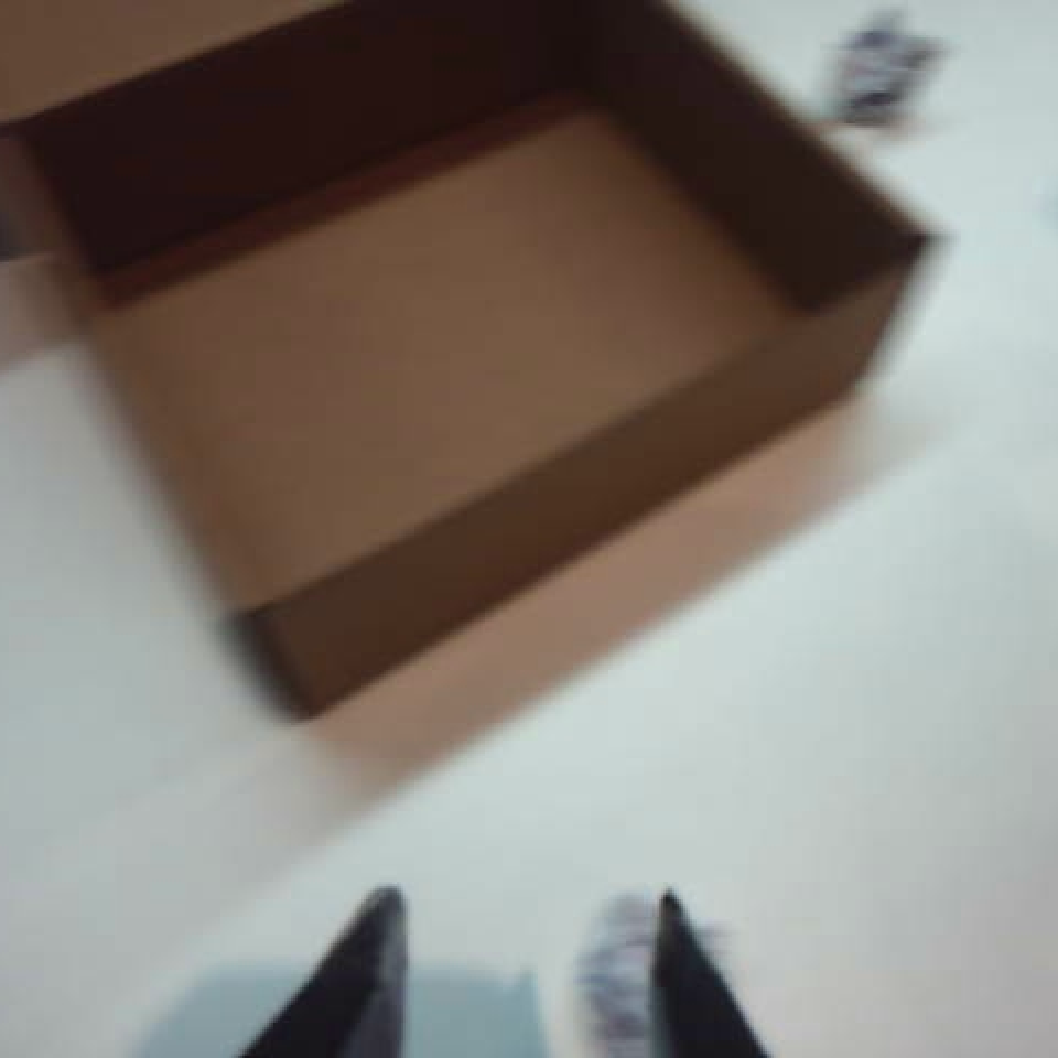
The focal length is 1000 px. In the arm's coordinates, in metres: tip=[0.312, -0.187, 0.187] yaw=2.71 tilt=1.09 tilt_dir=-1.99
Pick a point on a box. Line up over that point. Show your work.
Box: pixel (455, 276)
Spot straight below the gripper: below the picture
Gap right in the picture ~ -0.057 m
Gap up in the picture ~ 0.243 m
Picture right, in the arm's axes = (cos(yaw), sin(yaw)) = (cos(2.71), sin(2.71)) = (-0.908, 0.418)
Picture up, in the arm's axes = (-sin(yaw), cos(yaw)) = (-0.418, -0.908)
Move = gap right * picture right + gap up * picture up = -0.057 * (-0.908, 0.418) + 0.243 * (-0.418, -0.908) = (-0.050, -0.244) m
New position = tip + move = (0.312, -0.187) + (-0.050, -0.244) = (0.262, -0.431) m
Length of the move = sqrt((-0.050)**2 + (-0.244)**2) = 0.249 m
Already lined up (within 0.02 m)? 0.249 >= 0.02, so no
